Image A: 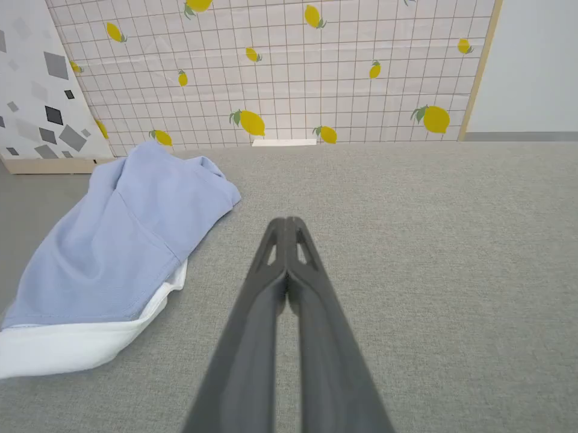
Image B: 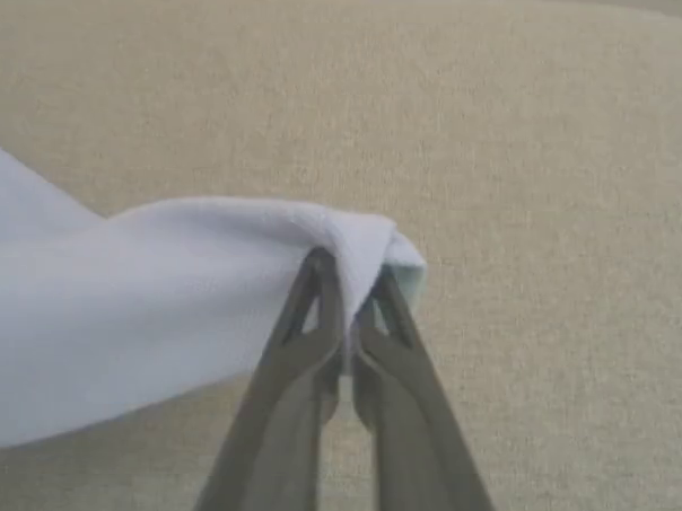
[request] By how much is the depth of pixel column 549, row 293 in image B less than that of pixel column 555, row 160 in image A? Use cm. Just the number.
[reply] 9.9
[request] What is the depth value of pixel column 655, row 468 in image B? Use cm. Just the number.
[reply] 27.0
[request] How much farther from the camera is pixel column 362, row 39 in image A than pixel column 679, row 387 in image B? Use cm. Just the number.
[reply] 50.7
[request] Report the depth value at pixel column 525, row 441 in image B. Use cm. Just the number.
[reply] 26.9
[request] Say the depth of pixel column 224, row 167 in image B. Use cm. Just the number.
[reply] 32.9
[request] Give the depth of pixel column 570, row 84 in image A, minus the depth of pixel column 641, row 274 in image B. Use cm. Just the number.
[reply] 67.6
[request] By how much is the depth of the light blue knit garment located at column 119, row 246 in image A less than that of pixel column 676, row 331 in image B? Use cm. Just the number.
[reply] 6.3
